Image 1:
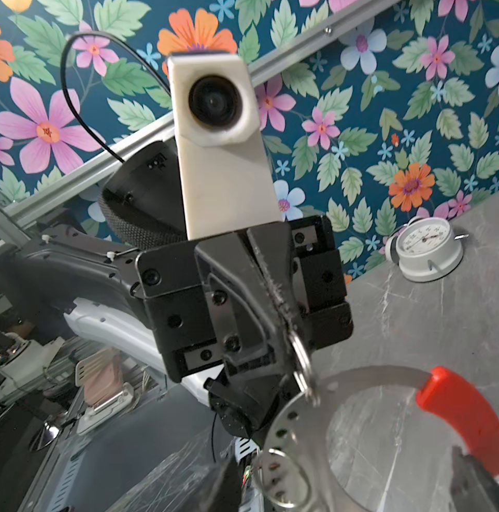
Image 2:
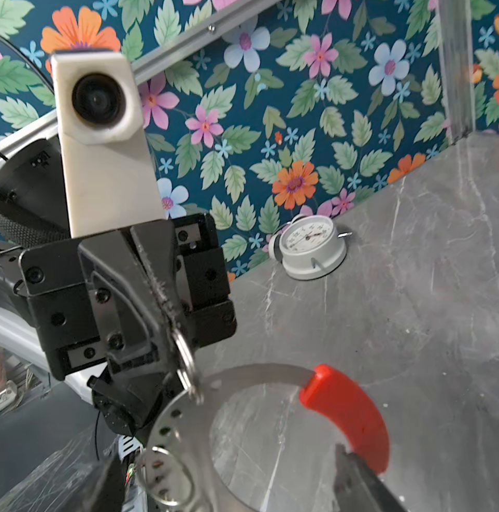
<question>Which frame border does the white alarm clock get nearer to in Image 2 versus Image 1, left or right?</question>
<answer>left</answer>
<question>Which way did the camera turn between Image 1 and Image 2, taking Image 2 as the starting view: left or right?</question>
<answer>left</answer>
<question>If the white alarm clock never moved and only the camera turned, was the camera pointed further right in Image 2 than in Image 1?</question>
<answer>yes</answer>
